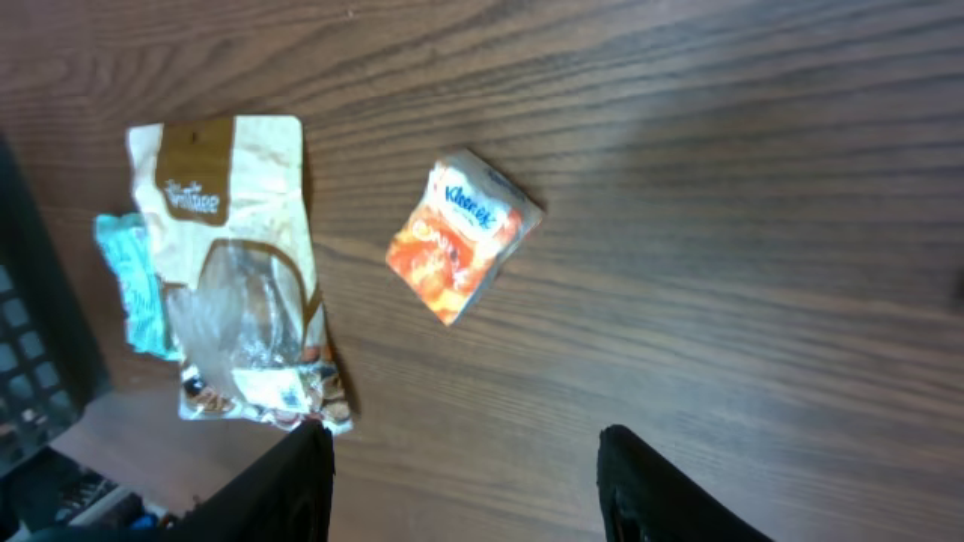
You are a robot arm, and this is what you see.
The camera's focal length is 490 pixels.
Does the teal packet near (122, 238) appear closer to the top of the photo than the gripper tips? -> Yes.
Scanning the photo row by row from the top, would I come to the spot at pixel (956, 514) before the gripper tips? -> No.
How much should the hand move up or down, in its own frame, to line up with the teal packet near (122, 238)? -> Go 68 millimetres down.
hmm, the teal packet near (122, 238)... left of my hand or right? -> The teal packet near (122, 238)? left.
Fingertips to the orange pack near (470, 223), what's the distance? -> 139 millimetres away.
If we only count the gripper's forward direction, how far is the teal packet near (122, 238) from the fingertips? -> 288 millimetres in the pointing direction.
